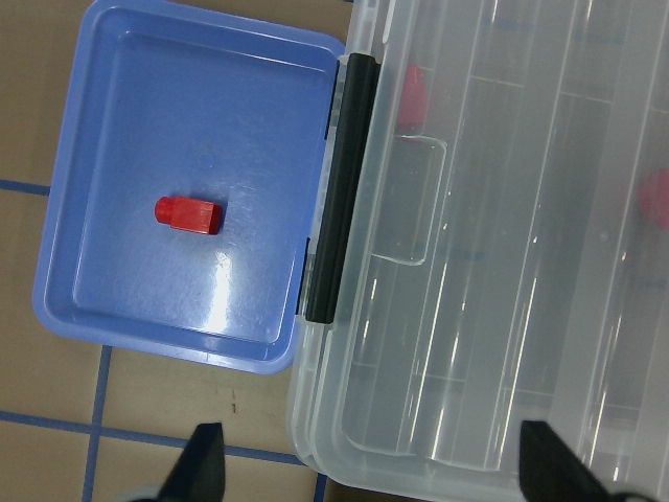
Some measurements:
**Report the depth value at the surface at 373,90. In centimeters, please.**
31.9 centimeters.

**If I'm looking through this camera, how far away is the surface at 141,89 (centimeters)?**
48.6 centimeters.

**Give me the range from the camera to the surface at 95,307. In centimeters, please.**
49.1 centimeters.

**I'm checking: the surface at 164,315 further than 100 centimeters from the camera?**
No.

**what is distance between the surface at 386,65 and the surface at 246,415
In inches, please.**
14.3 inches.

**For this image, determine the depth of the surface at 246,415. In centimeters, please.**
49.6 centimeters.

